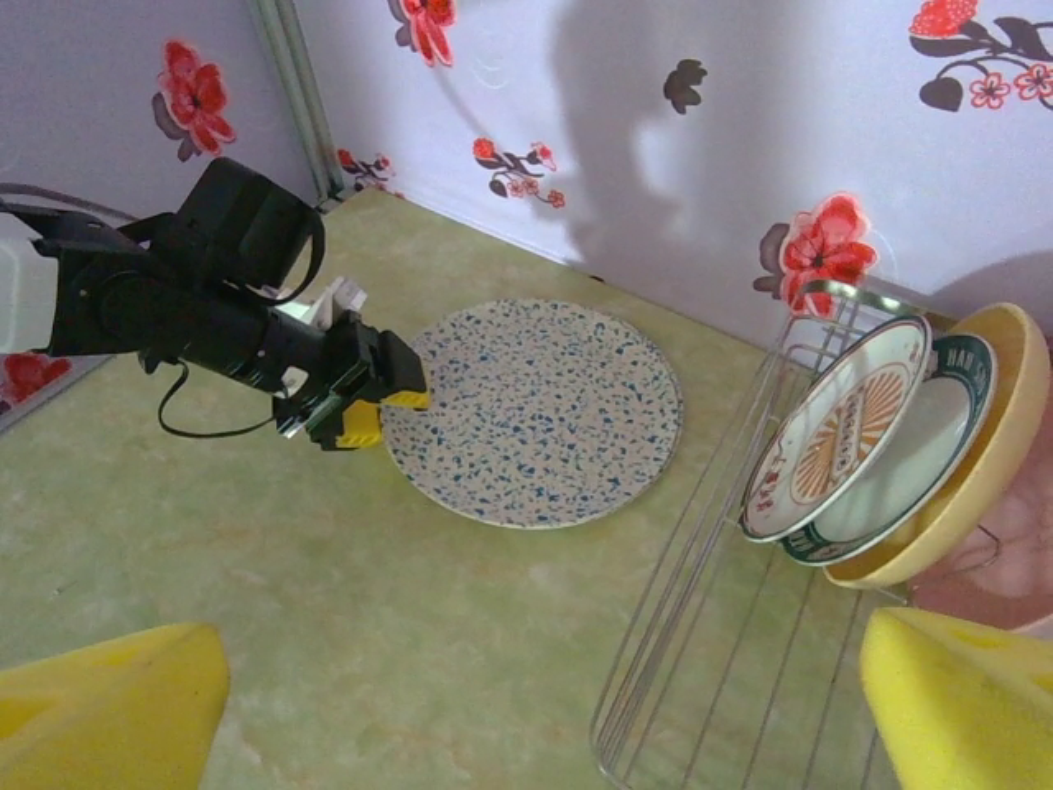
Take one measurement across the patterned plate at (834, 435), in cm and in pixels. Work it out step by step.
True size ≈ 17.4 cm
Opposite edges: (752, 539), (924, 320)
Size in pixels = √((924 - 752)² + (539 - 320)²) = 278 px
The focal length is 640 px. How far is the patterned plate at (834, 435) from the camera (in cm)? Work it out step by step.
Distance from the camera = focal length × true size / size in pixels = 640 × 17.4 / 278 = 40.1 cm
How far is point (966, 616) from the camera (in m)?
0.363
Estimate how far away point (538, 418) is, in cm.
54.4
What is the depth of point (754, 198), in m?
0.519
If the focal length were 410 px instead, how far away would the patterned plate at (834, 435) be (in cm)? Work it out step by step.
Distance from the camera = focal length × true size / size in pixels = 410 × 17.4 / 278 = 25.7 cm
